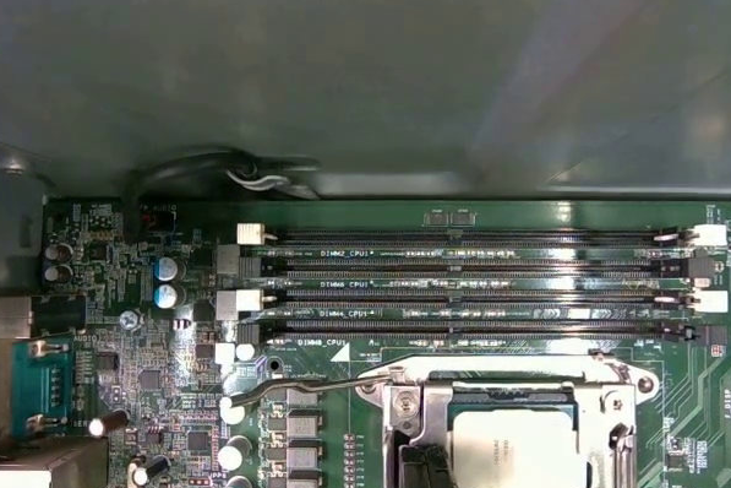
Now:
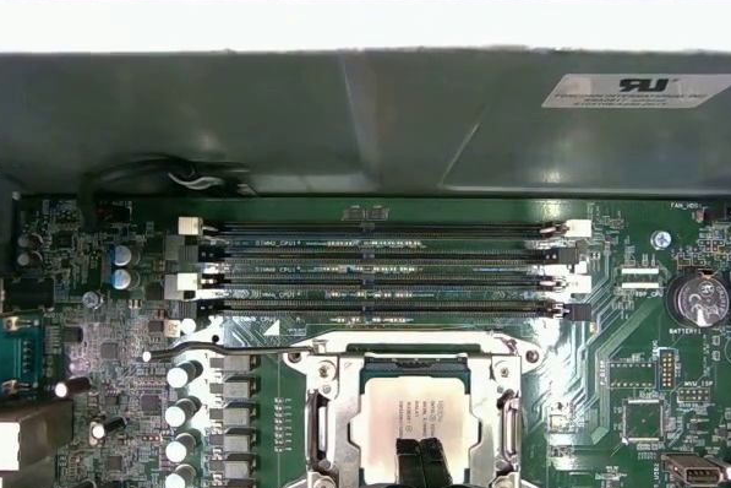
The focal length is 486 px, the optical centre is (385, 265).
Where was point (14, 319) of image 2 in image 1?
[40, 343]
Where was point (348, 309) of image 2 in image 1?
[431, 331]
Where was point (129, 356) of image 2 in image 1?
[173, 385]
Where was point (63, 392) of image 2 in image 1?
[98, 431]
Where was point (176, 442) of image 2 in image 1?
[231, 487]
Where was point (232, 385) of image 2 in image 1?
[296, 421]
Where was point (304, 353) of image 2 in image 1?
[379, 383]
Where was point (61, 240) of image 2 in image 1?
[94, 252]
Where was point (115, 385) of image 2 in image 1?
[157, 420]
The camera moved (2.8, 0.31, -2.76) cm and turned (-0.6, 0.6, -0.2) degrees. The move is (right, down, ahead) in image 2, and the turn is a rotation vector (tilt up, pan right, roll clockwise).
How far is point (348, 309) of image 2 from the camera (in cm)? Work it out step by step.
In image 1: (431, 331)
Lens distortion: small
Without the rotation = (431, 331) rotated by (0.6, -0.6, 0.2) degrees = (426, 326)
Disparity in x = 426 - 348 = 78 px
Pixels from centre = 426 - 385 = 41 px
Depth = (focal length * move right - pixels from centre * move ahead) / disparity = (486 * 2.8 - 41 * (-2.76)) / 78 = (1360.8 - (-113.16)) / 78 = 1473.96 / 78 = 18.9 cm
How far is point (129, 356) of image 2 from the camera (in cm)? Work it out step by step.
In image 1: (173, 385)
Lens distortion: small
Without the rotation = (173, 385) rotated by (0.6, -0.6, 0.2) degrees = (167, 379)
Disparity in x = 167 - 129 = 38 px
Pixels from centre = 167 - 385 = -218 px
Depth = (focal length * move right - pixels from centre * move ahead) / disparity = (486 * 2.8 - (-218) * (-2.76)) / 38 = (1360.8 - 601.68) / 38 = 759.12 / 38 = 20.0 cm
